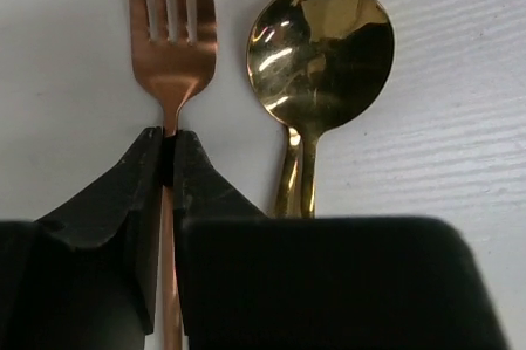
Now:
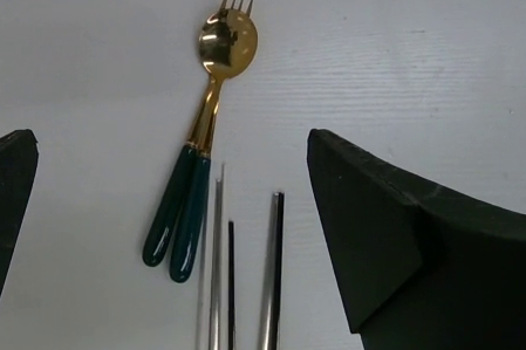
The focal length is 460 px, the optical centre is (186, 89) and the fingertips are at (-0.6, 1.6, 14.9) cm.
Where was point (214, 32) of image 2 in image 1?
[284, 41]
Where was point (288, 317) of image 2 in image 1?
out of view
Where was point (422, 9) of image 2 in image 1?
out of view
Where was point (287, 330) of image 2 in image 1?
out of view
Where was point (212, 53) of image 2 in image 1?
[285, 81]
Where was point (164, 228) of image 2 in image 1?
out of view
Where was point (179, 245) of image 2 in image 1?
out of view
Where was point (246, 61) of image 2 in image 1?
[365, 92]
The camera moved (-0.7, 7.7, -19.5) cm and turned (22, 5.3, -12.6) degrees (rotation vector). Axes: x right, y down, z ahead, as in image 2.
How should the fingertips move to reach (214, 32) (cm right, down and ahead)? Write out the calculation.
In image 1: (284, 41)
Lens distortion: small
Corrected for the turn = (284, 41) rotated by (-22, -5.3, 12.6) degrees = (232, 238)
Shift in y = 238 − 32 = 206 px
Pixels from centre = 238 − 89 = 149 px
Depth = (focal length × move down − pixels from centre × move ahead) ÷ shift = (460 × 7.7 − 149 × (-19.5)) ÷ 206 = (3542 − (-2905.5)) ÷ 206 = 6447.5 ÷ 206 = 31.3 cm
Right of the camera = (x − centre x) × depth ÷ focal length = (214 − 186) × 31.3 ÷ 460 = 1.9 cm
Down from the camera = (y − centre y) × depth ÷ focal length = (32 − 89) × 31.3 ÷ 460 = -3.9 cm
Offset = (right, down, depth) − fingertips = (1.9, -3.9, 31.3) − (-0.6, 1.6, 14.9) = (2.5, -5.5, 16.4) cm
If I closed now, would that point be between the fingertips? no
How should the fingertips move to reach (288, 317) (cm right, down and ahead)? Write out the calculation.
In image 1: out of view, so can't triangulate
Depth by eye ≈ 30.0 cm
Right of the camera ≈ 6.8 cm
Down from the camera ≈ 15.0 cm
Offset = (right, down, depth) − fingertips = (6.8, 15.0, 30.0) − (-0.6, 1.6, 14.9) = (7.4, 13.4, 15.1) cm
If I closed now, would that point be between the fingertips? no
